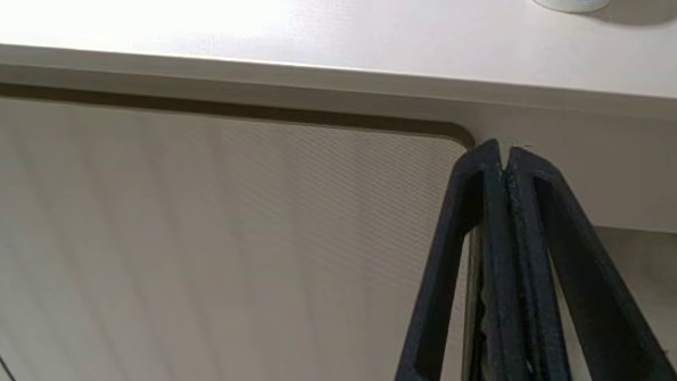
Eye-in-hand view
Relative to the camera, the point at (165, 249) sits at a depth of 53 cm.
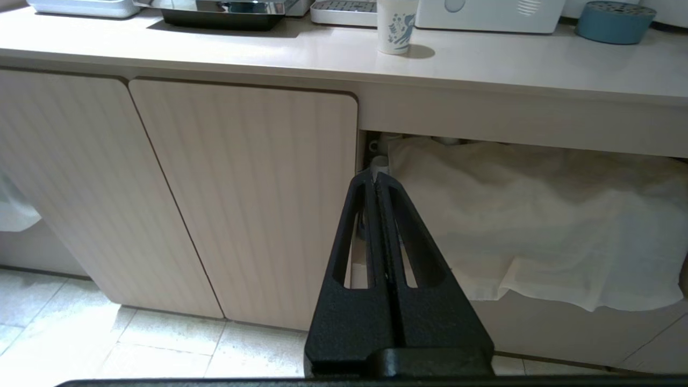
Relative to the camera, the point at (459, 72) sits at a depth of 54 cm.
